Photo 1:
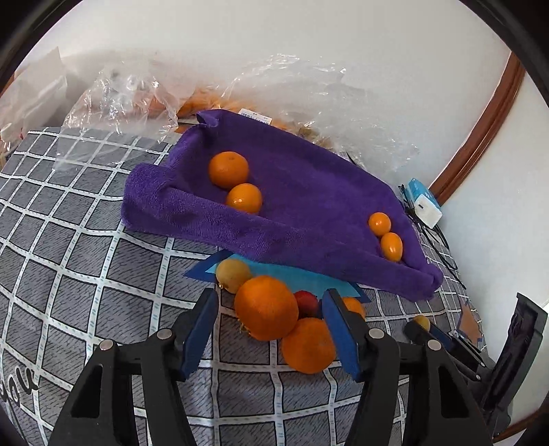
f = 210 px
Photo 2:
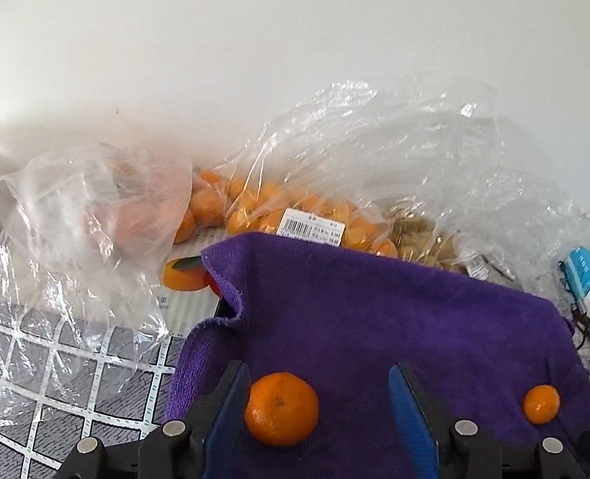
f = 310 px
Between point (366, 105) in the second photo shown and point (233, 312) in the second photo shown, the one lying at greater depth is point (366, 105) in the second photo shown.
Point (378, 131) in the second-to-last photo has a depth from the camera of 354 millimeters.
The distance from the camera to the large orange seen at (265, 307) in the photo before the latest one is 117 millimeters.
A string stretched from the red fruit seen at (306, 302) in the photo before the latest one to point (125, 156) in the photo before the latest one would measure 230 millimeters.
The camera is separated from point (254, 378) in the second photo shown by 178 millimeters.
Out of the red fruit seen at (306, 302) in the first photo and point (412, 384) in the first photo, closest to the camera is point (412, 384) in the first photo.
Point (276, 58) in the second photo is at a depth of 285 millimeters.
